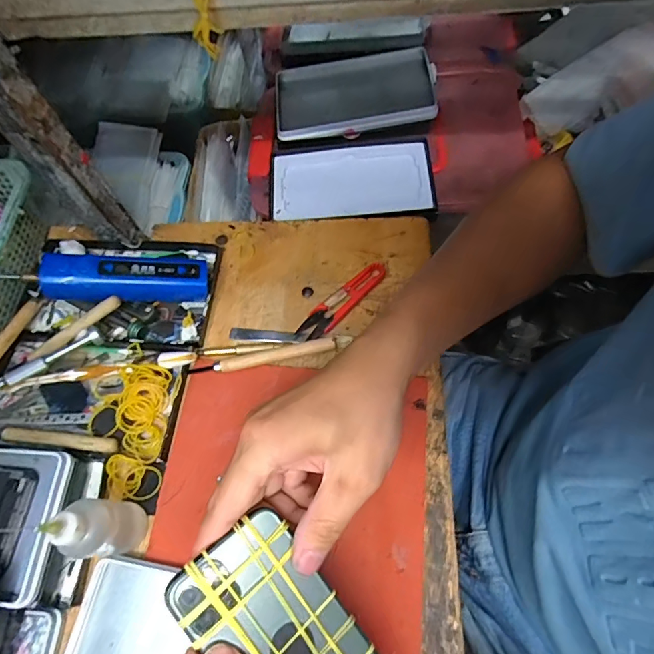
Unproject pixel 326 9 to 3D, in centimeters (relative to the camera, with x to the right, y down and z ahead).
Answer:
(0.0, -19.2, 26.9)

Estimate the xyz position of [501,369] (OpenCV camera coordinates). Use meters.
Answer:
(0.225, 0.055, 0.573)

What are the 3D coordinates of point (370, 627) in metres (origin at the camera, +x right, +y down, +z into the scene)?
(0.030, 0.206, 0.304)

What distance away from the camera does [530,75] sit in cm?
55.2

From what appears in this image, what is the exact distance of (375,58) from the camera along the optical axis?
51.6cm

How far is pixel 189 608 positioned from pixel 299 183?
395mm

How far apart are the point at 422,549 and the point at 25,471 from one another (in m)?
0.302

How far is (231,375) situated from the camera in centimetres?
38.3

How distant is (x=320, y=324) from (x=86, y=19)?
10.60 inches

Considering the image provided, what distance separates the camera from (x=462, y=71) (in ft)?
1.739

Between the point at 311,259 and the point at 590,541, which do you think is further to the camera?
the point at 311,259

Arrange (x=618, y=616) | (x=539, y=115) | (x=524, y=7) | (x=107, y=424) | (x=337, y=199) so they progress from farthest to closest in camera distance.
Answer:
(x=539, y=115) > (x=337, y=199) > (x=107, y=424) > (x=618, y=616) > (x=524, y=7)

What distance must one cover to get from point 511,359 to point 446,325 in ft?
2.233

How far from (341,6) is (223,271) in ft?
0.795

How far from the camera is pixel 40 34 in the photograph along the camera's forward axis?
0.938ft

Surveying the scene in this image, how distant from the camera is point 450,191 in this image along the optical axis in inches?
19.10

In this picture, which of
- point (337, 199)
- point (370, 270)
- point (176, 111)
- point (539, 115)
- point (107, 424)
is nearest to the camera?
point (107, 424)

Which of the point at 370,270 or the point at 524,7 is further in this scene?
the point at 370,270

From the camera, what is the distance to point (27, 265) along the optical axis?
1.379ft

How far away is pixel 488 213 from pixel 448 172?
17.1 centimetres

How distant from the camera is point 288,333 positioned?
0.403 m

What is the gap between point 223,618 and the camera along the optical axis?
0.232 m

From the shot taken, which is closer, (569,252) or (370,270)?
(569,252)
